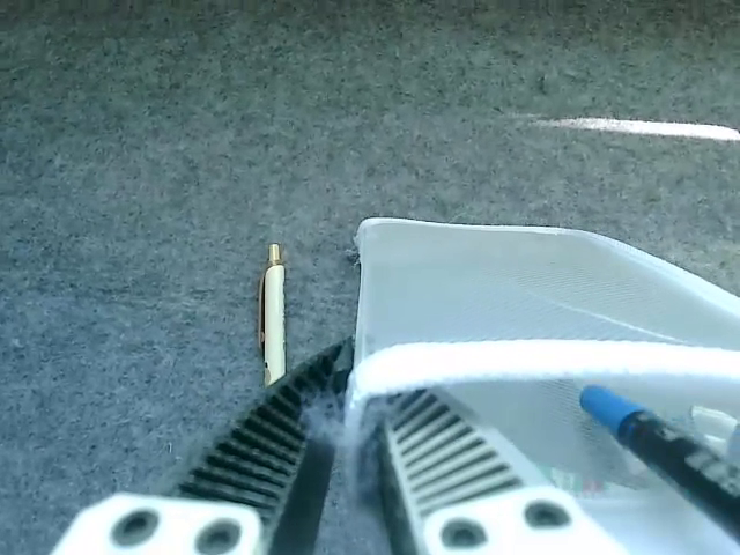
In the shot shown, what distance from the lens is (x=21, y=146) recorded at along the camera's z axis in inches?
11.96

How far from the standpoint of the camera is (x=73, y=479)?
252mm

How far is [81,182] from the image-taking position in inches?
11.72

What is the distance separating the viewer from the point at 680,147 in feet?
1.02

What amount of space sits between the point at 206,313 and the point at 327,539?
127mm

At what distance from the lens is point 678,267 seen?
0.29 m

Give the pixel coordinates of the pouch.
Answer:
[520,290]

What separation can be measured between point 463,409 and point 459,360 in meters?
0.01

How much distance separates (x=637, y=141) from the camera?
311 millimetres

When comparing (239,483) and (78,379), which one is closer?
(239,483)

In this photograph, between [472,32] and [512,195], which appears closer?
[512,195]

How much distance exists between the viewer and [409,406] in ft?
0.35

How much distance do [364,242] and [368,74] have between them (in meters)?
0.11

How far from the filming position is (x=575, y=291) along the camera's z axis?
0.815 feet

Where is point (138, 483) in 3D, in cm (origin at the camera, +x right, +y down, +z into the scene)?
(-11.1, 10.0, 25.2)

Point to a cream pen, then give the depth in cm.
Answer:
(274, 313), 26.9 cm

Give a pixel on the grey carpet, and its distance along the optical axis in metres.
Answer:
[140,174], 0.300 metres

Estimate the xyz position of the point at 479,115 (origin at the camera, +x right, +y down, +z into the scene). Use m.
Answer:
(0.066, -0.097, 0.314)

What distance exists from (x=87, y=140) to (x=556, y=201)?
0.27 m

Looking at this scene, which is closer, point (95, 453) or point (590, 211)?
point (95, 453)
